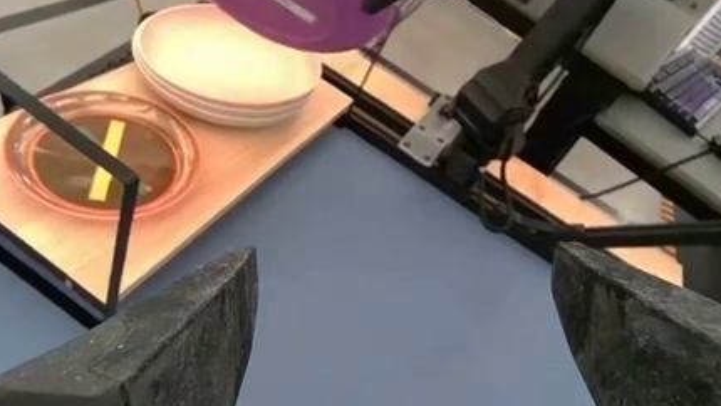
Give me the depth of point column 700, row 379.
Maybe 6.8 centimetres.
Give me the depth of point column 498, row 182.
Maybe 72.0 centimetres.
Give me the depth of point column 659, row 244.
Maybe 64.6 centimetres.
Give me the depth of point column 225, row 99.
Maybe 52.4 centimetres.
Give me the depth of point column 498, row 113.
Maybe 61.0 centimetres.
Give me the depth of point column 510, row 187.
Maybe 73.7 centimetres.
